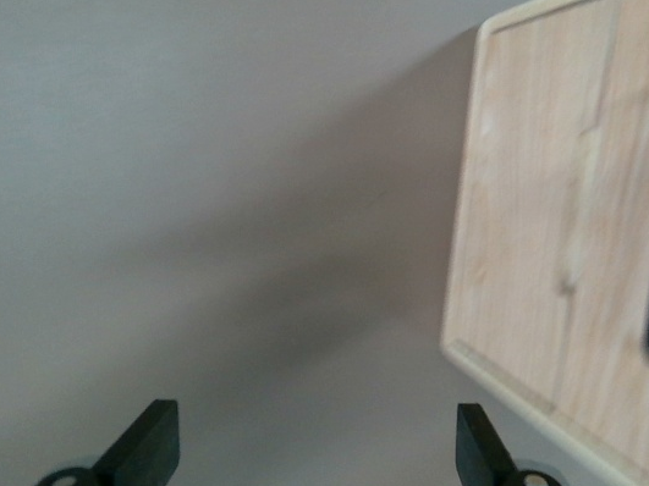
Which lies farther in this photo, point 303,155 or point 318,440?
point 318,440

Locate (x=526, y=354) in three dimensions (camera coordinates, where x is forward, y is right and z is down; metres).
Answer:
(0.391, 0.170, 0.094)

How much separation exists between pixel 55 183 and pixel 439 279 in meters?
0.35

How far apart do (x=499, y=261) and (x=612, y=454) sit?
171mm

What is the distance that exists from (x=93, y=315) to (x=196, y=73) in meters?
0.21

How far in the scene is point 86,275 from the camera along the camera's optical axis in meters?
0.39

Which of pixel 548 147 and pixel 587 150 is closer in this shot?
pixel 587 150

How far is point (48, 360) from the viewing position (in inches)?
15.36

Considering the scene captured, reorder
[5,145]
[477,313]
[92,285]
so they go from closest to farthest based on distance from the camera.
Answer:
[5,145] → [92,285] → [477,313]

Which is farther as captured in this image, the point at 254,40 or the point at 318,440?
the point at 318,440

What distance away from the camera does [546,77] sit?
1.184ft

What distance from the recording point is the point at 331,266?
45.0cm

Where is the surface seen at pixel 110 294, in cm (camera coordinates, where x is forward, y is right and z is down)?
(39.6, -17.4, 4.2)

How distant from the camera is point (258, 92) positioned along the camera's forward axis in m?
0.40

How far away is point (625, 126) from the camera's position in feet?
0.97

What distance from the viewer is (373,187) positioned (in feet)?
1.46

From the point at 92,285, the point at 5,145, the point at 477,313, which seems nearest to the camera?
the point at 5,145

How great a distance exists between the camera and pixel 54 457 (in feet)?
1.32

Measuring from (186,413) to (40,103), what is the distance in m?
0.28

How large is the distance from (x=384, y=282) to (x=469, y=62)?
230mm

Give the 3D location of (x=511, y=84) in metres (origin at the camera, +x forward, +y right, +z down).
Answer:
(0.401, 0.163, -0.138)

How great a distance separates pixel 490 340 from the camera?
0.44 metres

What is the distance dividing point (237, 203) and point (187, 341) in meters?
0.13
